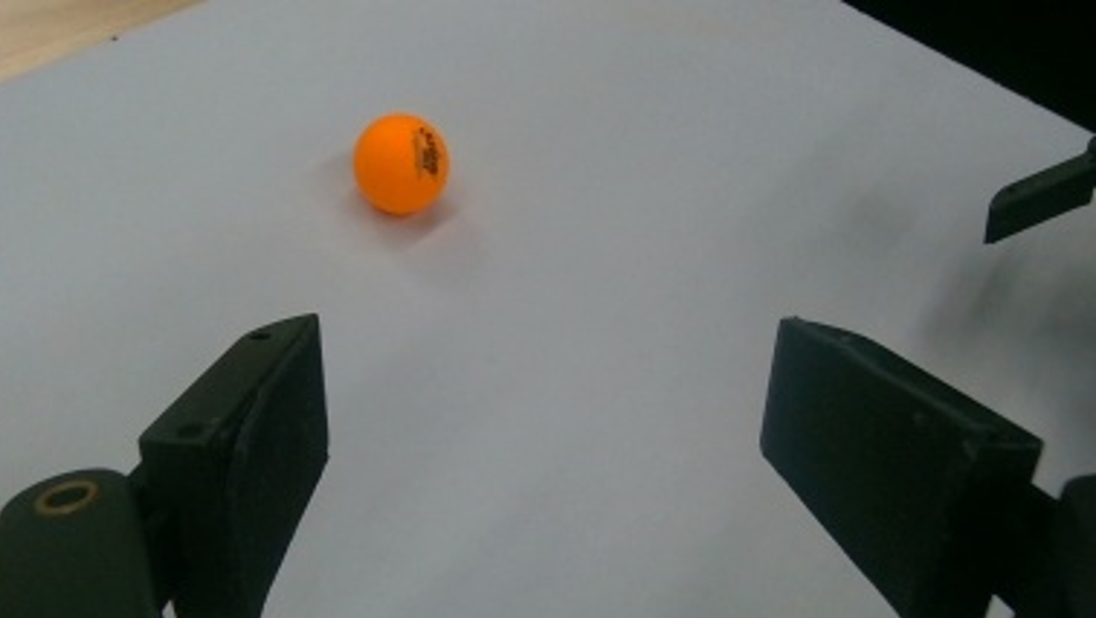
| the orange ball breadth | 3.7cm |
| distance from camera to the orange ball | 24.9cm |
